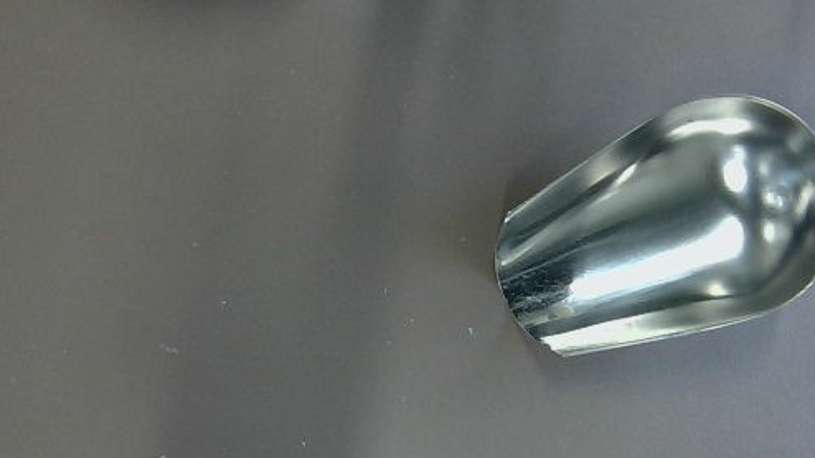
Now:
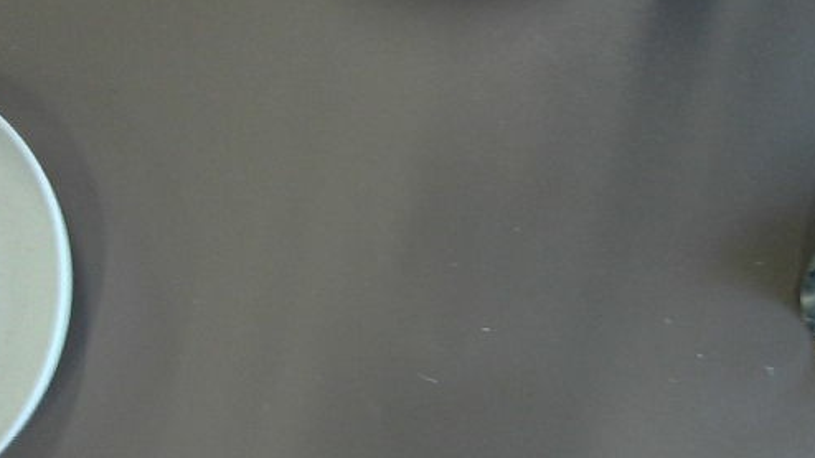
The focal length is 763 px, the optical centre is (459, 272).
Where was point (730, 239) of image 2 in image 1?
[439, 219]
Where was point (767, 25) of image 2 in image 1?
[473, 32]
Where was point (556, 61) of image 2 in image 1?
[289, 57]
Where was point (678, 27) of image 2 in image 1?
[397, 30]
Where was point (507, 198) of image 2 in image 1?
[244, 181]
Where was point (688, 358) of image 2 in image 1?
[403, 322]
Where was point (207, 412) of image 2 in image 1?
out of view
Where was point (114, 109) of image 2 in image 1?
out of view
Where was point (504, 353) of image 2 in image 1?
[241, 321]
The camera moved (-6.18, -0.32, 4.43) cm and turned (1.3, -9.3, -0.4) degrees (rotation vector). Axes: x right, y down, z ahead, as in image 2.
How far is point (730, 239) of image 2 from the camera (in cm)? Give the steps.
Match in image 1: (439, 219)
Lens distortion: small
Corrected for the turn = (439, 219) rotated by (-1.3, 9.3, 0.4) degrees = (564, 236)
Parallax in x = 564 - 730 = -166 px
Pixels from centre = 564 - 459 = 105 px
Depth = (focal length * move right - pixels from centre * move ahead) / parallax = (763 * (-6.18) - 105 * 4.43) / (-166) = (-4715.34 - 465.15) / (-166) = -5180.49 / (-166) = 31.2 cm
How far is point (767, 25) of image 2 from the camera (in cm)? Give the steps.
Match in image 1: (473, 32)
Lens distortion: small
Corrected for the turn = (473, 32) rotated by (-1.3, 9.3, 0.4) degrees = (599, 48)
Parallax in x = 599 - 767 = -168 px
Pixels from centre = 599 - 459 = 140 px
Depth = (focal length * move right - pixels from centre * move ahead) / parallax = (763 * (-6.18) - 140 * 4.43) / (-168) = (-4715.34 - 620.2) / (-168) = -5335.54 / (-168) = 31.8 cm
